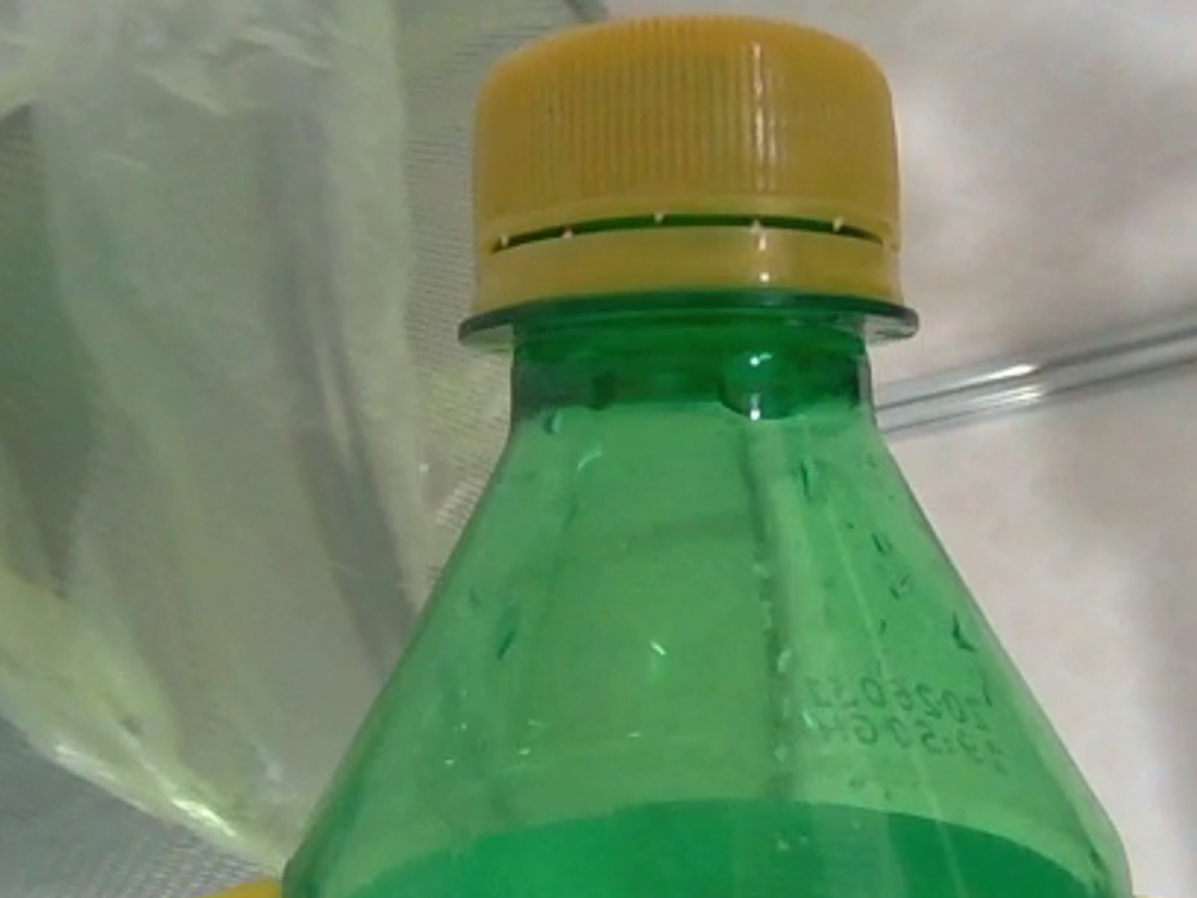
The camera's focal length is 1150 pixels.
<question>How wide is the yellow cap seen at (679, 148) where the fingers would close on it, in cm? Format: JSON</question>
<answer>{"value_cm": 1.7}</answer>
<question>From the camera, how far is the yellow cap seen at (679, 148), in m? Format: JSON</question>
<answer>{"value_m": 0.071}</answer>
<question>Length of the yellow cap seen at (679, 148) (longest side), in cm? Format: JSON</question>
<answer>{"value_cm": 2.8}</answer>
